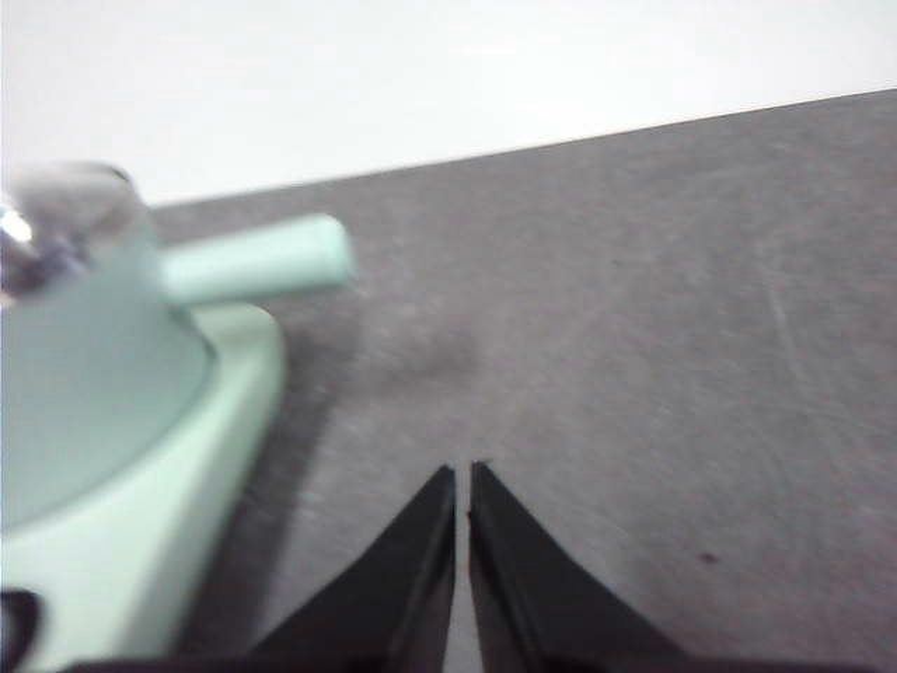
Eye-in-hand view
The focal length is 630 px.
Prompt: Left or right of the claw is the small steamer at (83,365)?
a: right
b: left
Response: b

Prompt: how far away is the small steamer at (83,365) from the camera in this shot
a: 38.9 centimetres
b: 24.0 centimetres
c: 14.8 centimetres
d: 63.0 centimetres
Response: b

